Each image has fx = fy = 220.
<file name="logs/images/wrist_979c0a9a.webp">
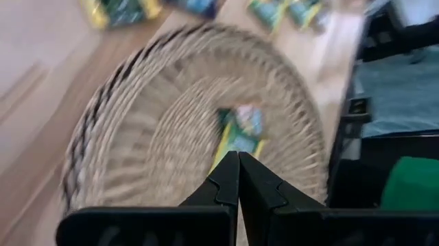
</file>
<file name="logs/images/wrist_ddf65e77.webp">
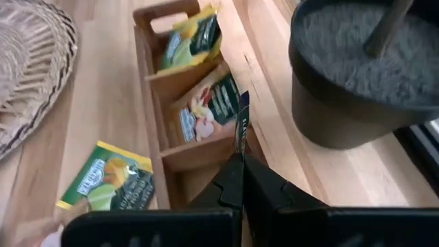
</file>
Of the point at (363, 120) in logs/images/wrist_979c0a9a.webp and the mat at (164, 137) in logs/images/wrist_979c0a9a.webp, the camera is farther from the point at (363, 120) in logs/images/wrist_979c0a9a.webp.
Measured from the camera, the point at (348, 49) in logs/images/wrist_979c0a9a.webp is 18.5 in away.
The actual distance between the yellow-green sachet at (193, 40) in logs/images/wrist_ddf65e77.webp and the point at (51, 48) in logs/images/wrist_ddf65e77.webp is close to 8.6 in.
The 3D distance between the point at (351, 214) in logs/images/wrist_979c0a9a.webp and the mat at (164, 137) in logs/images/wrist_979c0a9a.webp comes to 7.7 in.
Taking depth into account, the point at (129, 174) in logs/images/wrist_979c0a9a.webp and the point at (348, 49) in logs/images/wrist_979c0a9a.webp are 19.3 in apart.
